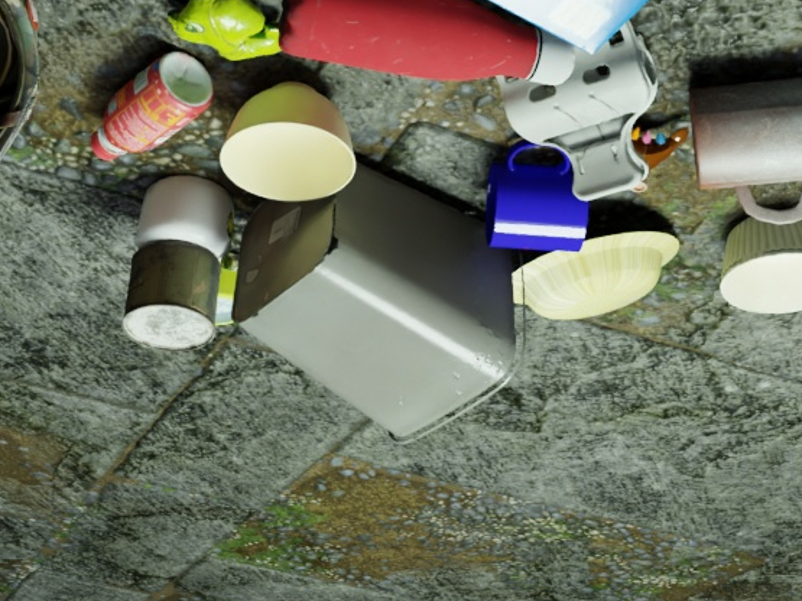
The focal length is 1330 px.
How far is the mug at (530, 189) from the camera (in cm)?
123.6
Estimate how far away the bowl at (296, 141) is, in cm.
117.6
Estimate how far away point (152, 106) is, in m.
1.155
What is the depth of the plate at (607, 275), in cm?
133.9
